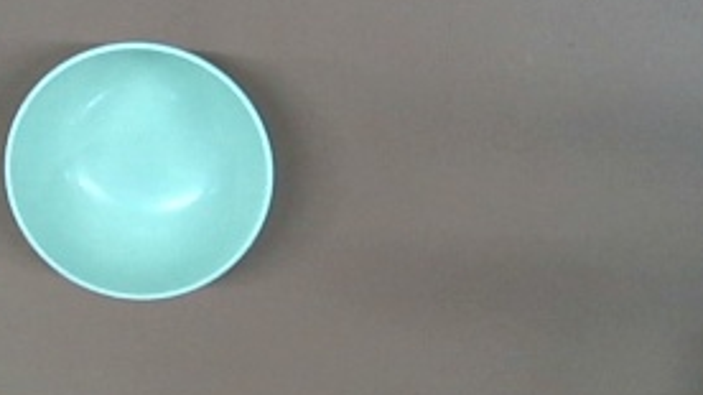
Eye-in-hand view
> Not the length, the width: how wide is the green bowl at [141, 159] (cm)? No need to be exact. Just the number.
14
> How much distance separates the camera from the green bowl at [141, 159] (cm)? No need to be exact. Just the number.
54
